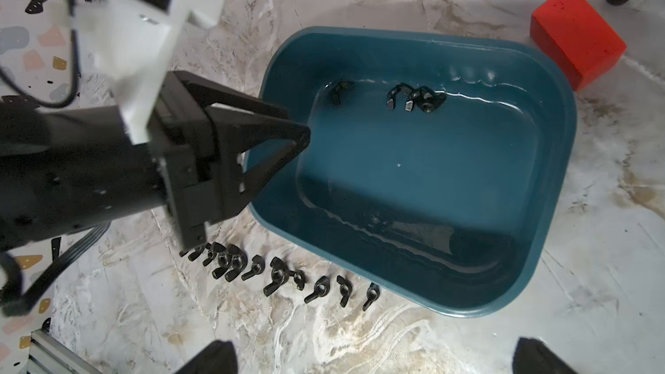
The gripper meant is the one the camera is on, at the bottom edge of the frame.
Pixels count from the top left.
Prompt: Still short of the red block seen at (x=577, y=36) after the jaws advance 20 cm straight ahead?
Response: No.

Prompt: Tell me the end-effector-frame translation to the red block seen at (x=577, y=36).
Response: 13.3 cm to the right, 8.3 cm up, 15.7 cm forward.

